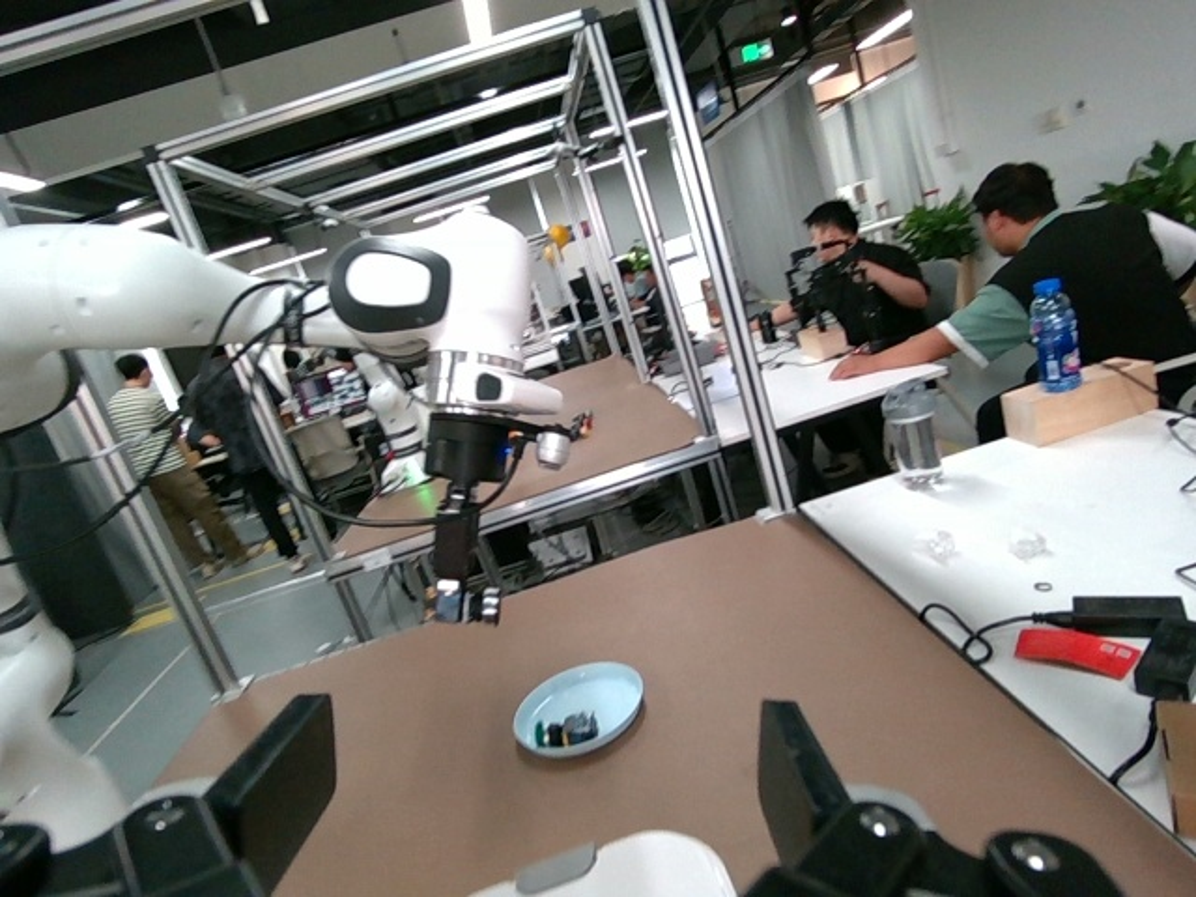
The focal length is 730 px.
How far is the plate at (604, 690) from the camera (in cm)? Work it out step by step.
True size ~ 18.7 cm
Opposite edges: (517, 741), (641, 679)
Apparent size = sqrt((641 - 517)**2 + (741 - 679)**2) = 139 px
Depth = focal length * true size / apparent size = 730 * 18.7 / 139 = 98.2 cm
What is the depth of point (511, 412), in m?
0.644
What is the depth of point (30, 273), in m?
0.560
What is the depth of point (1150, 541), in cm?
99.0
